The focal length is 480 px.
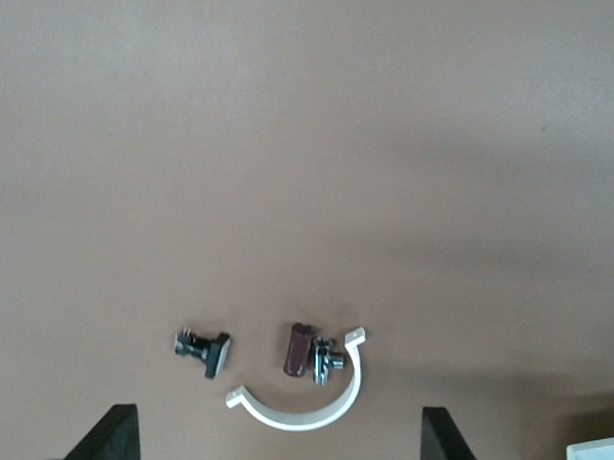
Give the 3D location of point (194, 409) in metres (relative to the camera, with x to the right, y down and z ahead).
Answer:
(-0.149, 0.240, 0.627)

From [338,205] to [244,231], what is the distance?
113 mm

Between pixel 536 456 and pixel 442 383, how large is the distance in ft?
0.601

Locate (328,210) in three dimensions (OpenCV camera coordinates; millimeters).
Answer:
(25, -21, 550)

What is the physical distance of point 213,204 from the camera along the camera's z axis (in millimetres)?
551

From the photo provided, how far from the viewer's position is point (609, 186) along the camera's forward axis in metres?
0.537

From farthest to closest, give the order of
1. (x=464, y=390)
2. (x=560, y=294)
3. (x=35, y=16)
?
(x=464, y=390) → (x=560, y=294) → (x=35, y=16)

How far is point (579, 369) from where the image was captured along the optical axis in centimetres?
60.1

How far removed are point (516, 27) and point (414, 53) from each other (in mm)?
106

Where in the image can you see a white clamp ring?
(302,422)

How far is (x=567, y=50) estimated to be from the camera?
1.638 ft

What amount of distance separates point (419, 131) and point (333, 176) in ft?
0.341

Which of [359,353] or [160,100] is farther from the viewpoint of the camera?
[359,353]

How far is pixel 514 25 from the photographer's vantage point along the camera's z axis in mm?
494

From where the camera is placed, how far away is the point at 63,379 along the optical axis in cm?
61.7

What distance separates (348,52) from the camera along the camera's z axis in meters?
0.504

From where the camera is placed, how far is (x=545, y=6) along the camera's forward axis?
0.489 m
